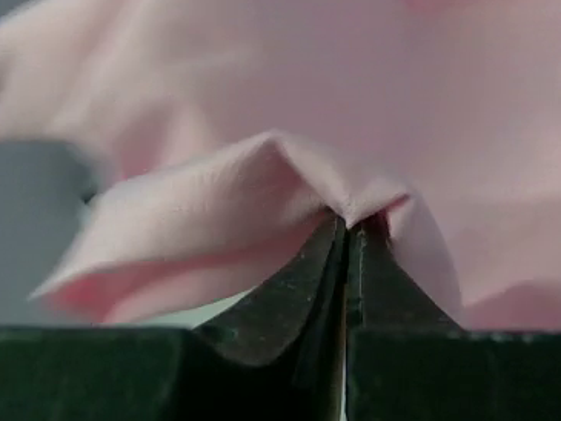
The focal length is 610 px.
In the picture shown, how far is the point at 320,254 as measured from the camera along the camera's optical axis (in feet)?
0.37

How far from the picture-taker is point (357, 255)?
0.11 metres

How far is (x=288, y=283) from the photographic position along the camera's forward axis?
99 mm

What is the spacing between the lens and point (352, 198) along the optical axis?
0.454 ft

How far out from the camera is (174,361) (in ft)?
0.12

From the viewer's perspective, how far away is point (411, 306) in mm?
86

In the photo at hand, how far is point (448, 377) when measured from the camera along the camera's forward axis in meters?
0.03

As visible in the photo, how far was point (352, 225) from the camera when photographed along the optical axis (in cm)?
13.0

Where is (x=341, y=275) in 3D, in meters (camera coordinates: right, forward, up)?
(0.011, 0.106, -0.011)

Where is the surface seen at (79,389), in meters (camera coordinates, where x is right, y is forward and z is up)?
(-0.010, 0.035, -0.009)

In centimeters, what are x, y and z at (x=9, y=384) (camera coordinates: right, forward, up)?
(-1.4, 3.6, -0.9)

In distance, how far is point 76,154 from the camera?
95.6cm
